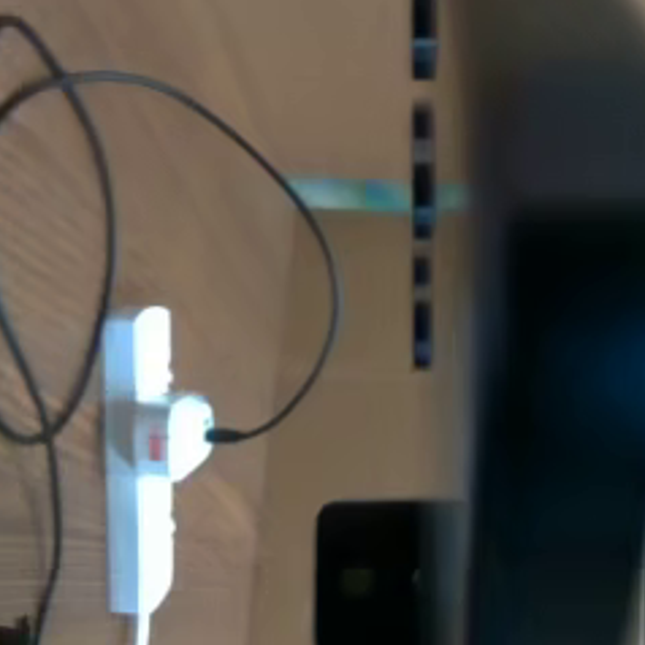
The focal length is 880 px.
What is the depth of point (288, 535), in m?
0.997
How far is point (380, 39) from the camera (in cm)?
77.5
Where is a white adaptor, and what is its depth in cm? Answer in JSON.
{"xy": [158, 421], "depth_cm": 54.1}
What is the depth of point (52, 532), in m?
0.495
